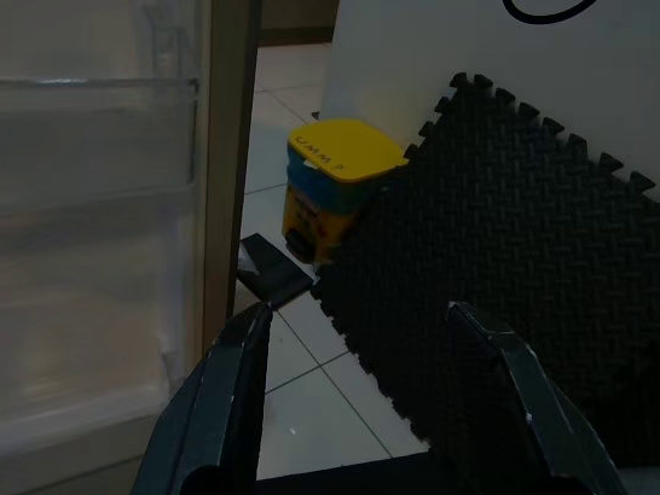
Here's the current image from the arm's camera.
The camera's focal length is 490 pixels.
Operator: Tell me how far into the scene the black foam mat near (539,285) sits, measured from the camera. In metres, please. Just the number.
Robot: 0.804
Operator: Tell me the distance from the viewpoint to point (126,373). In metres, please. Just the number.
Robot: 0.495
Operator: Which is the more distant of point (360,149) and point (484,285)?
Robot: point (360,149)
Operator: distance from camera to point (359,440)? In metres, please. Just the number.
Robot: 0.865
